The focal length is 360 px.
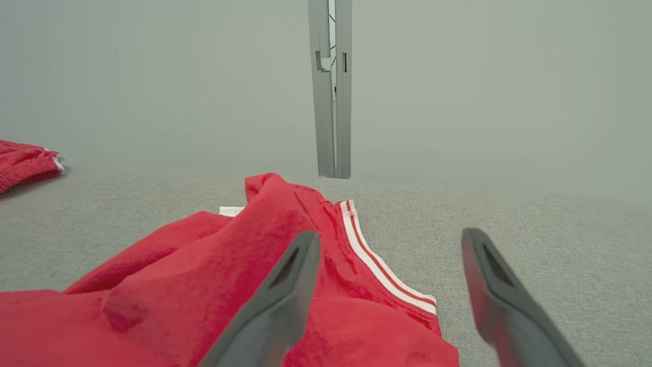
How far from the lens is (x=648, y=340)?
0.22m

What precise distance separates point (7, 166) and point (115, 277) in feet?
1.12

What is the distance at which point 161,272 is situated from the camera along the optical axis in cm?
21.0

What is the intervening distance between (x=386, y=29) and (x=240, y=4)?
28.0 cm

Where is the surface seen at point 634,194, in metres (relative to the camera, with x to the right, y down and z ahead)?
(0.668, 0.020, 0.680)

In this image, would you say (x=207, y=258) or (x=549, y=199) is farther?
(x=549, y=199)

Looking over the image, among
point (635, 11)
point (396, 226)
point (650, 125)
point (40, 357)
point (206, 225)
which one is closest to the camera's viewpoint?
point (40, 357)

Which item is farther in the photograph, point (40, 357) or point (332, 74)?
point (332, 74)

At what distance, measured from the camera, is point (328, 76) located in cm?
74.3

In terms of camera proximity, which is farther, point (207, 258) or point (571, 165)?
point (571, 165)

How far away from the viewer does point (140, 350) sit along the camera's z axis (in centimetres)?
20.3

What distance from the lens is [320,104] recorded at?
769mm

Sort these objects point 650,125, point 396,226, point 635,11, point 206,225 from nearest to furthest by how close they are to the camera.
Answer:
point 206,225, point 396,226, point 635,11, point 650,125

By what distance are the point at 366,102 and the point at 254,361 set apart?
28.13 inches

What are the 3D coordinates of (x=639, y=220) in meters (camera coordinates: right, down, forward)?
(0.390, 0.045, 0.386)

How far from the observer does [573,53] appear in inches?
24.29

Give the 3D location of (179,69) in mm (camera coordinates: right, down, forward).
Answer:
(-299, -235, 804)

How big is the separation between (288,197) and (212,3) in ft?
2.05

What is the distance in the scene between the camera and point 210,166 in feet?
2.90

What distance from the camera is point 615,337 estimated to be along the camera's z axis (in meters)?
0.23

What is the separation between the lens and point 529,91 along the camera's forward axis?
659mm

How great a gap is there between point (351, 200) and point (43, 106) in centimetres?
87.8

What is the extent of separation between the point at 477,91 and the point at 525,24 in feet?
0.46
